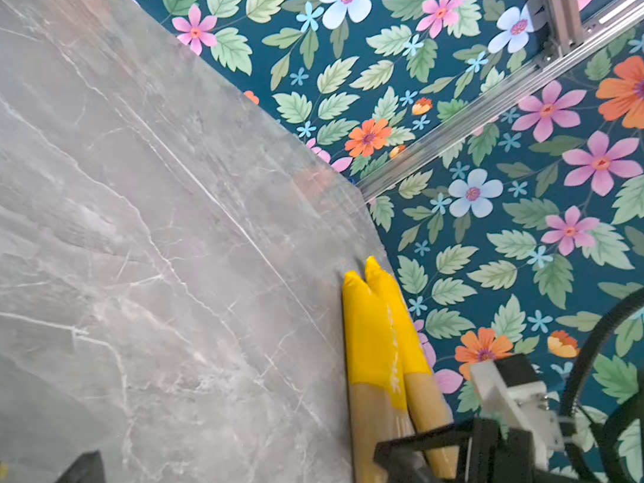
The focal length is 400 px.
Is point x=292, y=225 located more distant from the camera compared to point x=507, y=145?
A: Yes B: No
B
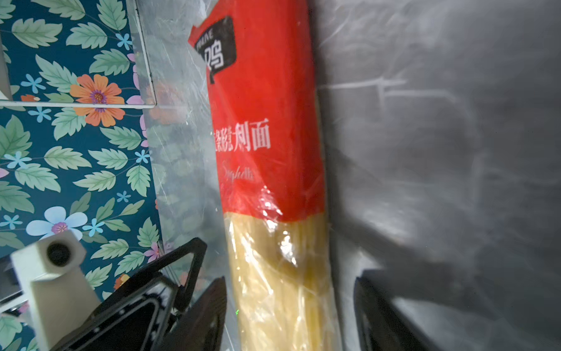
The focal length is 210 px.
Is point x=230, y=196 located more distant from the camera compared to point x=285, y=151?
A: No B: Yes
B
